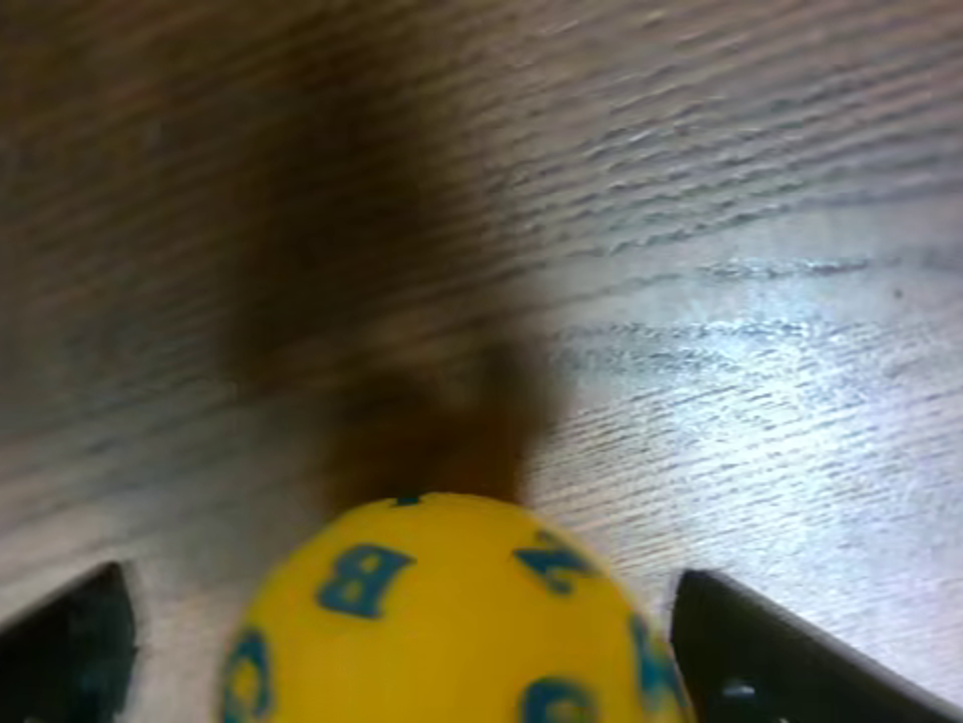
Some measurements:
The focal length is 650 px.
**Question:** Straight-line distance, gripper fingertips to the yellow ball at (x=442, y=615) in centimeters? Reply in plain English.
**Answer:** That's about 2.3 cm.

